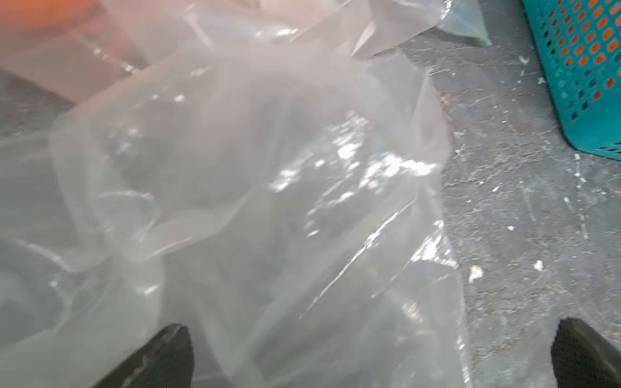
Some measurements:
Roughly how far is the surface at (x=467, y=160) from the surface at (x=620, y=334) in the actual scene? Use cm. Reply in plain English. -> The Euclidean distance from the surface at (x=467, y=160) to the surface at (x=620, y=334) measures 14.4 centimetres.
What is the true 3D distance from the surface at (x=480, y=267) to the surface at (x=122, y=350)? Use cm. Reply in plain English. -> Measured in 3D, the distance from the surface at (x=480, y=267) to the surface at (x=122, y=350) is 18.1 centimetres.
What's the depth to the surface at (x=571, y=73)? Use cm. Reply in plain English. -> In camera coordinates, the surface at (x=571, y=73) has a depth of 27.1 centimetres.
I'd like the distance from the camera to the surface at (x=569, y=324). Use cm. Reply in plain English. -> The surface at (x=569, y=324) appears at a camera distance of 8.9 centimetres.
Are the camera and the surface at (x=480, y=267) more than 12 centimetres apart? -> yes
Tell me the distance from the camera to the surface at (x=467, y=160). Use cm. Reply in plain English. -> The surface at (x=467, y=160) sits 24.7 centimetres from the camera.
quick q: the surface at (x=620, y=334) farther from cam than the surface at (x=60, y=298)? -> yes
